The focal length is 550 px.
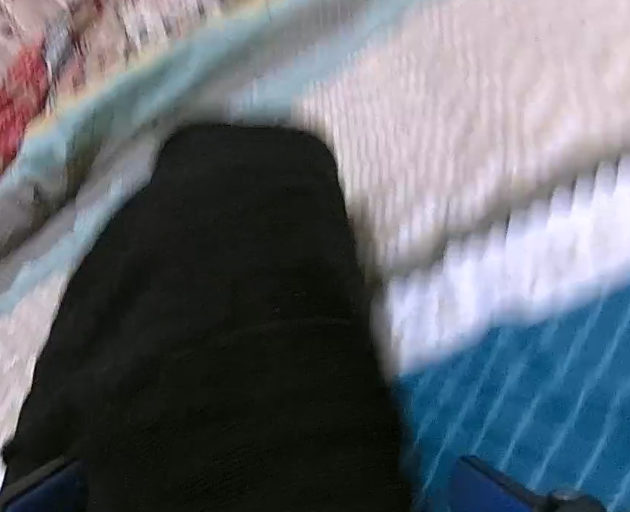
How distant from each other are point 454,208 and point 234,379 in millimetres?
128

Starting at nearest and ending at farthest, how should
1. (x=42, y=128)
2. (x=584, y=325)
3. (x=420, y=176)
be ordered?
(x=584, y=325)
(x=420, y=176)
(x=42, y=128)

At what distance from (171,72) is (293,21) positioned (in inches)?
6.84

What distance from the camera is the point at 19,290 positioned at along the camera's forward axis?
2.197ft

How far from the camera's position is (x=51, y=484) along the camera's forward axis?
95 millimetres

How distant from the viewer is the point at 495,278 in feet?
0.641

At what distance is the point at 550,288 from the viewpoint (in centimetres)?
17.7

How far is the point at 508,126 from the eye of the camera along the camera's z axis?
248 mm

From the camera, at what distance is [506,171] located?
0.751 ft

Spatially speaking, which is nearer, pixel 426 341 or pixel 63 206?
pixel 426 341

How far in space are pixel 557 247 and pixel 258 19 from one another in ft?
1.754

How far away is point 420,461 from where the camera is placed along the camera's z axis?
16.2 cm

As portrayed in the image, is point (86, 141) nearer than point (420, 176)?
No

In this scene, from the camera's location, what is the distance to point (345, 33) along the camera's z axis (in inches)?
20.07

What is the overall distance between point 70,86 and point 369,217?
720mm

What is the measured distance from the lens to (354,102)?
389 millimetres

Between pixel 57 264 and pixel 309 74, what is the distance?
379 millimetres

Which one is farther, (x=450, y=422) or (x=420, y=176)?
(x=420, y=176)

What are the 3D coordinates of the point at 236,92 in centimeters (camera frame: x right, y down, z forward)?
(-8.2, -17.9, 58.4)

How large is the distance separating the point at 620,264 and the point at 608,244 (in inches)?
0.40

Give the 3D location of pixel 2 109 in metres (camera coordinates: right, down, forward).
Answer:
(-0.654, -0.334, 1.027)

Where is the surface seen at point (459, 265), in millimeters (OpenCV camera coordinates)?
(56, 3, 211)

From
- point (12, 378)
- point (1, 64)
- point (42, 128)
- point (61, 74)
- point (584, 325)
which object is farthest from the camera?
point (1, 64)
